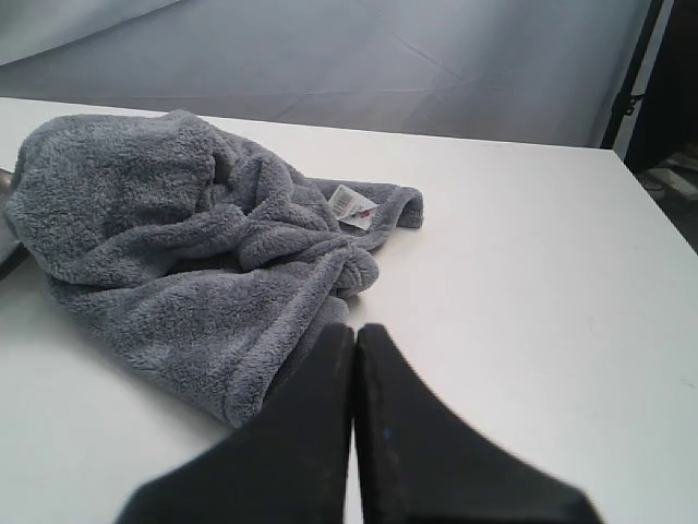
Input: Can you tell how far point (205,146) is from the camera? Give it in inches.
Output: Roughly 14.4 inches.
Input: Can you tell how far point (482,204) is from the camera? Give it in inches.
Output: Roughly 21.5 inches.
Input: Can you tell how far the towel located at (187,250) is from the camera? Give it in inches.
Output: Roughly 14.0 inches.
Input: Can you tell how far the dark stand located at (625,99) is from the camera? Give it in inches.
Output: Roughly 42.7 inches.
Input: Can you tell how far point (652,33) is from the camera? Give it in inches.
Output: Roughly 40.2 inches.
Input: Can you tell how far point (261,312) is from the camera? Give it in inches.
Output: Roughly 13.6 inches.
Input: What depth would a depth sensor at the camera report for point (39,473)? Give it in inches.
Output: Roughly 10.9 inches.
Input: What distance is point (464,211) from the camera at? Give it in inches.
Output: Roughly 20.9 inches.
